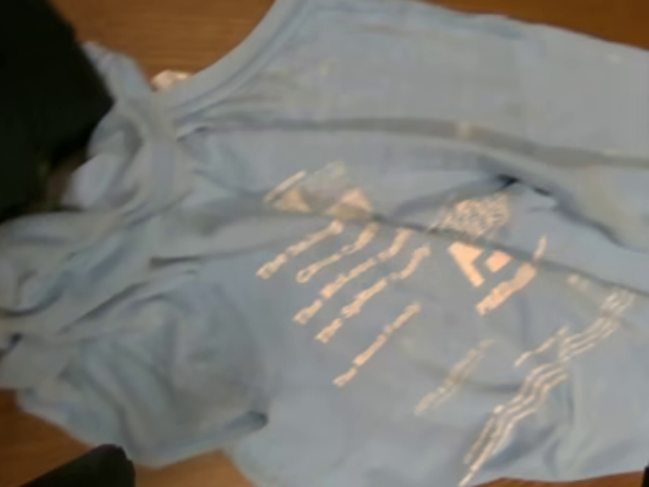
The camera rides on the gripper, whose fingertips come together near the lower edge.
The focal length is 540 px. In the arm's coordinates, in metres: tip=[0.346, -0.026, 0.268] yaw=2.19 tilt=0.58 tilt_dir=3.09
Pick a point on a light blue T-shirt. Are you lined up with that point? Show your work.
Light blue T-shirt: at (367, 279)
Going straight down, the gripper lands at: (228, 334)
Offset right in the picture ≈ 0.097 m
Offset up in the picture ≈ 0.036 m
Picture right, in the arm's axes = (cos(yaw), sin(yaw)) = (cos(2.19), sin(2.19)) = (-0.580, 0.814)
Picture up, in the arm's axes = (-sin(yaw), cos(yaw)) = (-0.814, -0.580)
Move = offset right × picture right + offset up × picture up = 0.097 × (-0.580, 0.814) + 0.036 × (-0.814, -0.580) = (-0.086, 0.058) m
New position = tip + move = (0.346, -0.026) + (-0.086, 0.058) = (0.260, 0.032) m
Distance to move = √((-0.086)² + 0.058²) = 0.104 m
Lined up (within 0.02 m)? 0.104 ≥ 0.02, so no
